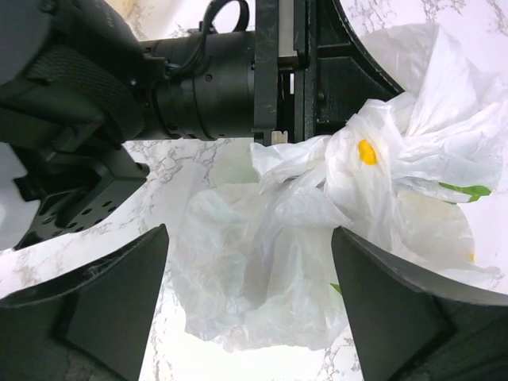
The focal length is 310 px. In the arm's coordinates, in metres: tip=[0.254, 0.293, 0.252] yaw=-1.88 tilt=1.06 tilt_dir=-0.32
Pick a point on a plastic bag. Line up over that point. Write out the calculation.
Plastic bag: pixel (309, 186)
Going straight down, the gripper lands at: (248, 246)
Offset right in the picture ≈ 0.024 m
Offset up in the picture ≈ 0.016 m
Picture right, in the arm's axes = (cos(yaw), sin(yaw)) = (cos(-1.88), sin(-1.88)) = (-0.304, -0.953)
Picture up, in the arm's axes = (-sin(yaw), cos(yaw)) = (0.953, -0.304)
Move = offset right × picture right + offset up × picture up = 0.024 × (-0.304, -0.953) + 0.016 × (0.953, -0.304) = (0.008, -0.028) m
New position = tip + move = (0.254, 0.293) + (0.008, -0.028) = (0.262, 0.265) m
Length of the move = √(0.008² + (-0.028)²) = 0.029 m
Lined up to begin with (within 0.02 m)? 0.029 ≥ 0.02, so no
